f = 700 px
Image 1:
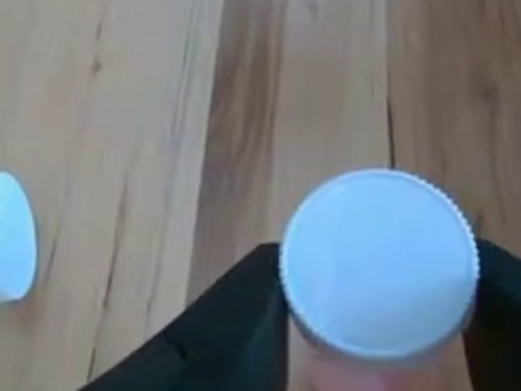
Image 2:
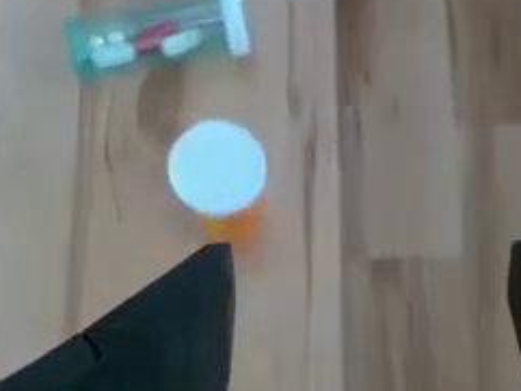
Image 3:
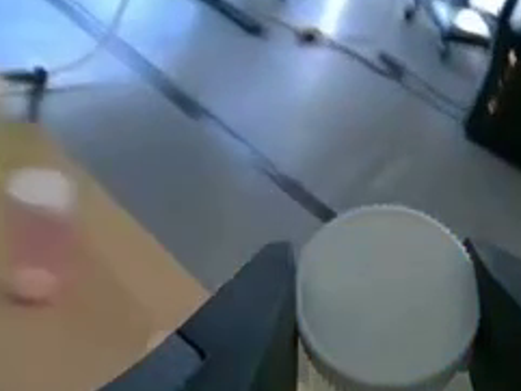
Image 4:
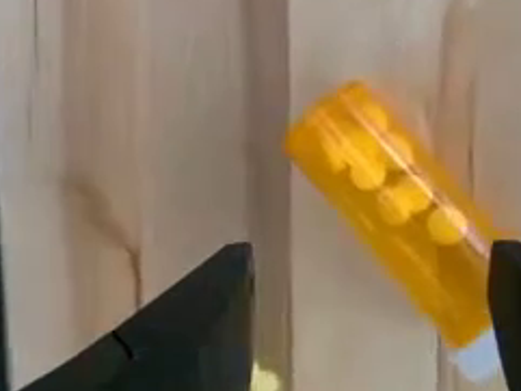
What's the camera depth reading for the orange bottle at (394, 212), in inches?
5.6

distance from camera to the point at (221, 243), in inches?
7.1

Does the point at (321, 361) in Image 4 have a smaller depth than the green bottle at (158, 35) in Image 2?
Yes.

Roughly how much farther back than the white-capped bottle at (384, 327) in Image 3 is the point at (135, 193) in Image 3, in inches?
76.7

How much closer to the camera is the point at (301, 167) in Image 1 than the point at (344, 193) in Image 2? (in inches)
3.4

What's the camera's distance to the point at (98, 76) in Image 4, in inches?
7.5

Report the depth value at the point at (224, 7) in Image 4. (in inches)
6.6

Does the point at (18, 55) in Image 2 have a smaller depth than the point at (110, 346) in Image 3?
Yes.

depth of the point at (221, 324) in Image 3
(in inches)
3.0

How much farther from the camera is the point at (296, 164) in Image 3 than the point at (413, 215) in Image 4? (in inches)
86.9

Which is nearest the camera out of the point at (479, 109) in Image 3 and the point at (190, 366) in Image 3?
point at (190, 366) in Image 3

